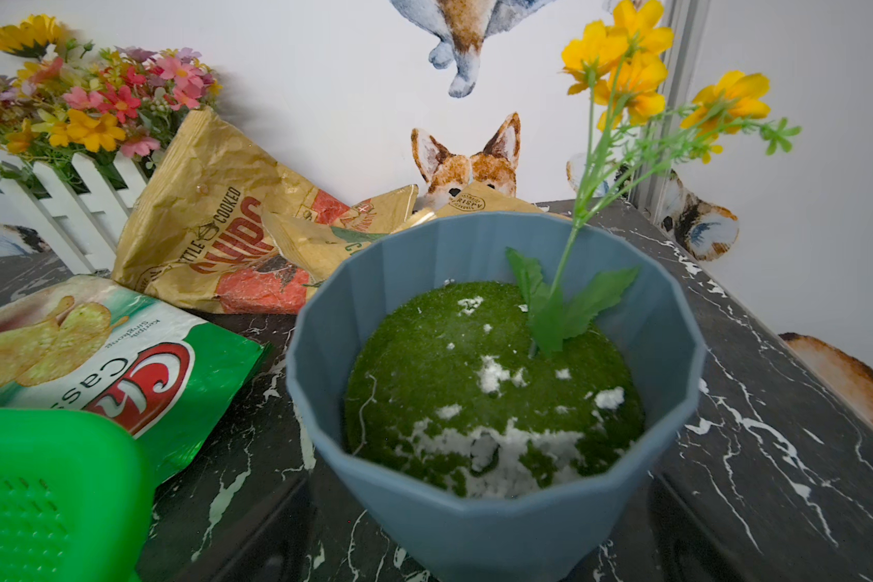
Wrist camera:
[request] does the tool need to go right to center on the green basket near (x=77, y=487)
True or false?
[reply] false
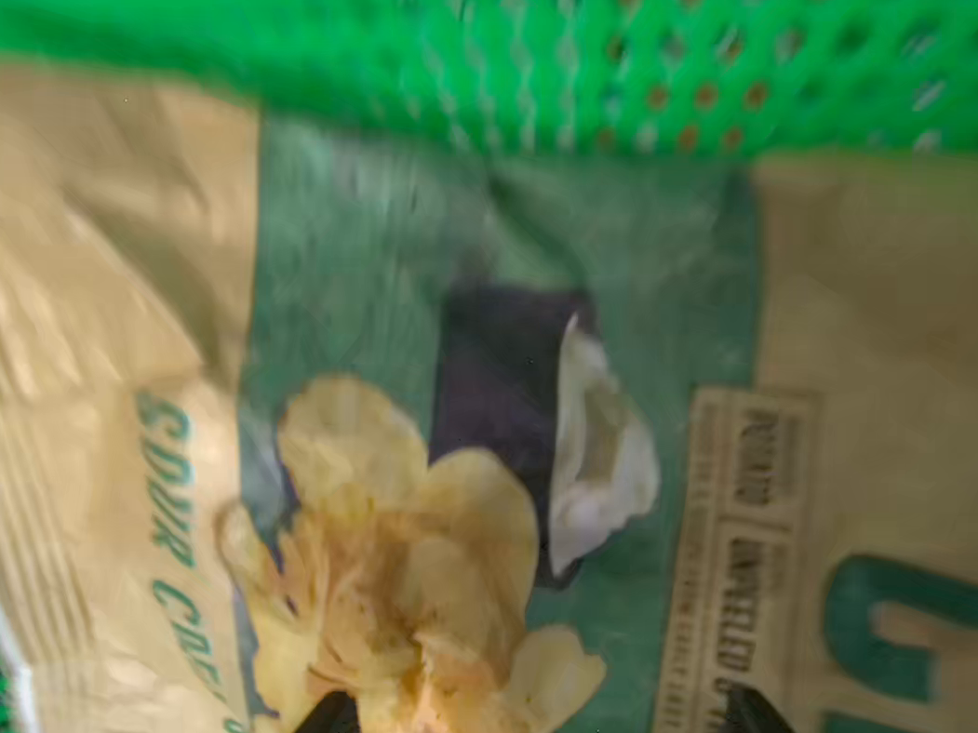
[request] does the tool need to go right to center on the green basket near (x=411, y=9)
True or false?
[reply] false
